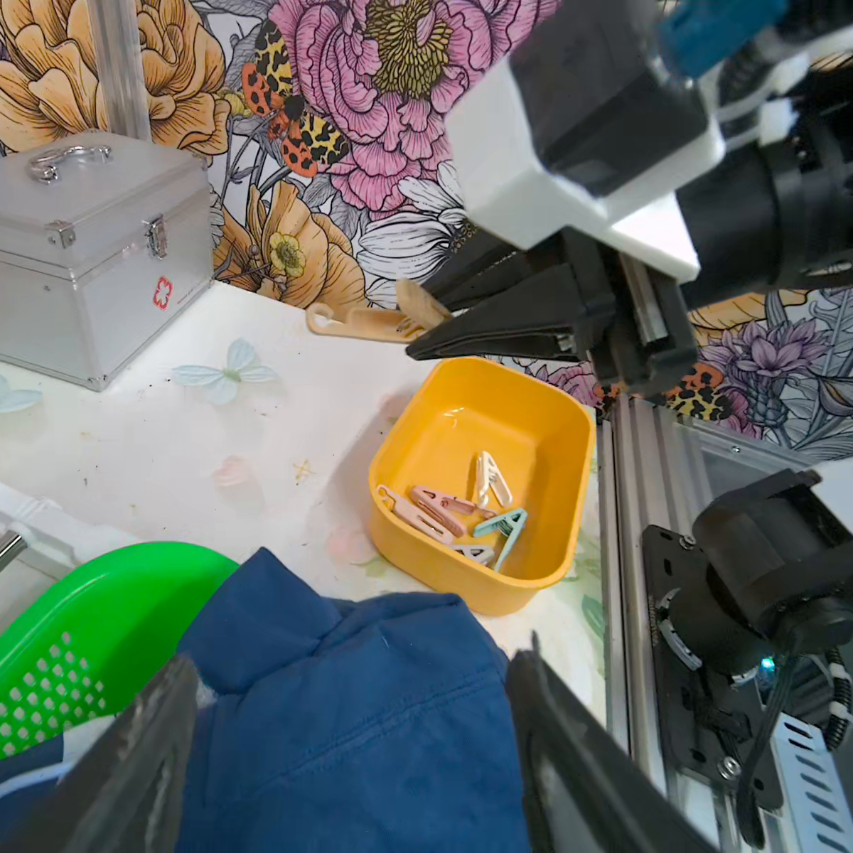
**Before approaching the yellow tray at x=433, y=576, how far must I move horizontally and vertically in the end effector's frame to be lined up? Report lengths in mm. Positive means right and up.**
58, -189

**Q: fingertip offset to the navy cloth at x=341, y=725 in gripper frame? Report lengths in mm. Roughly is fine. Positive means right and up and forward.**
-7, -97, 52

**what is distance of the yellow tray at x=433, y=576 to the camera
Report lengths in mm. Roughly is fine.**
376

